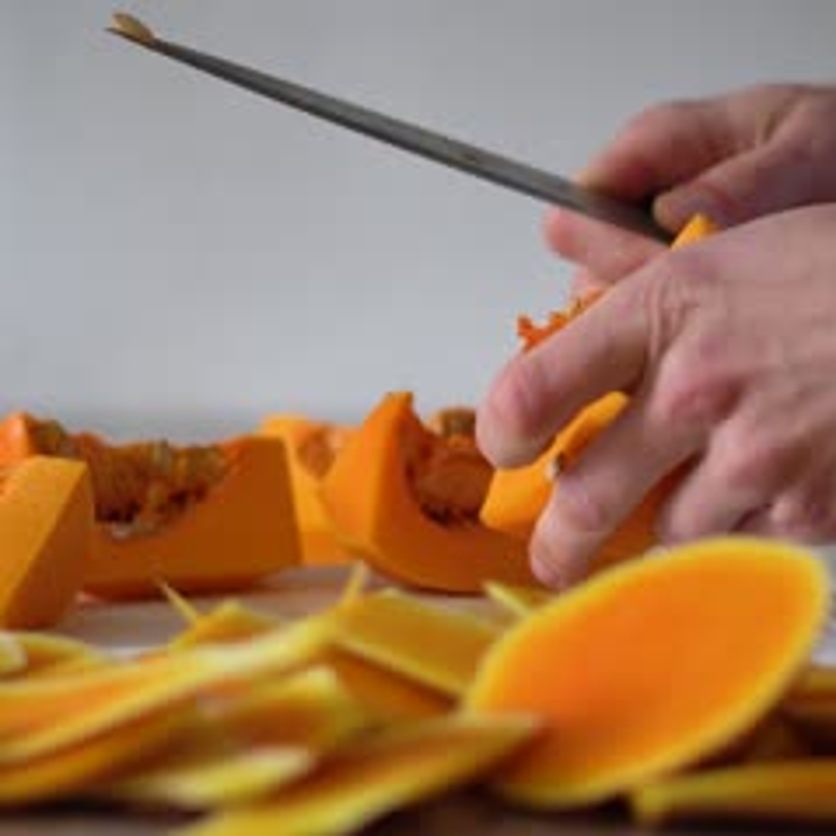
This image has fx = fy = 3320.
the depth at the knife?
98.3 cm
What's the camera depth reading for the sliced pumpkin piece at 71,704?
65.7 cm
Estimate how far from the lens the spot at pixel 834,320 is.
81.4 cm
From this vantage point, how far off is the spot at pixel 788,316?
82.2 cm
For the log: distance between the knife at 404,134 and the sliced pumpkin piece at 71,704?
36.3 cm
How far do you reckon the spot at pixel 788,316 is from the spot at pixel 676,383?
3.3 cm
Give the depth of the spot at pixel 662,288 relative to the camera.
82.6 cm
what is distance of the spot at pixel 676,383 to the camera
83.0 cm
